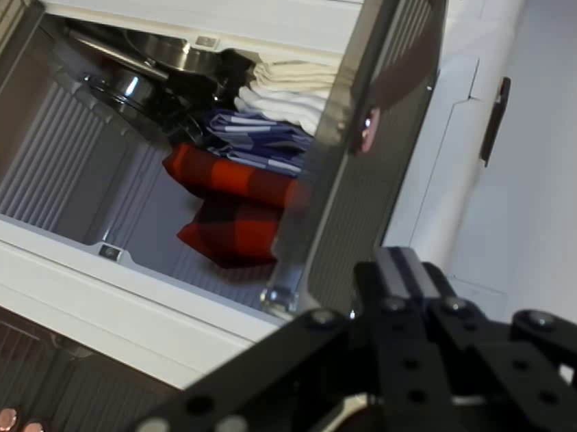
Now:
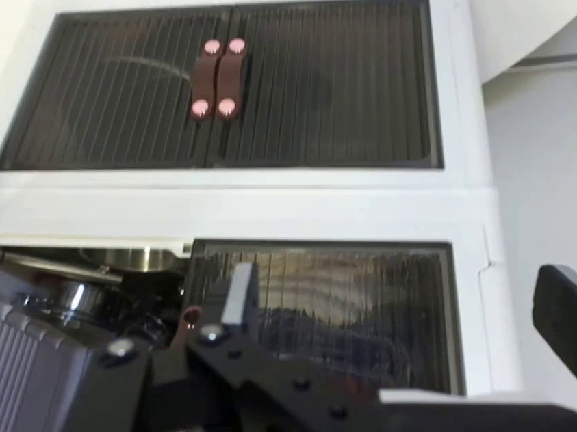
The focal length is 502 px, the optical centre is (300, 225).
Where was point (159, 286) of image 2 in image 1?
[196, 90]
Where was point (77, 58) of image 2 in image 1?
out of view
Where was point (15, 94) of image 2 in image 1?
out of view
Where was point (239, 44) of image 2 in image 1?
out of view
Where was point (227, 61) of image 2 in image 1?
out of view
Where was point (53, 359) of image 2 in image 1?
[117, 145]
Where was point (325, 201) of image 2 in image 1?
[333, 14]
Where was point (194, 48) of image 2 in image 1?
out of view
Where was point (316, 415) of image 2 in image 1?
on the gripper
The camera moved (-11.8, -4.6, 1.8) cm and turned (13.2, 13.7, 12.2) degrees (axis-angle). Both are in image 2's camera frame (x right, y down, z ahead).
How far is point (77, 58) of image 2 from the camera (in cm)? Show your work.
Same point in image 1: out of view, so can't triangulate
Depth by eye ≈ 51.2 cm
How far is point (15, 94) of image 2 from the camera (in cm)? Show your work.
Same point in image 1: out of view, so can't triangulate
Depth by eye ≈ 49.7 cm
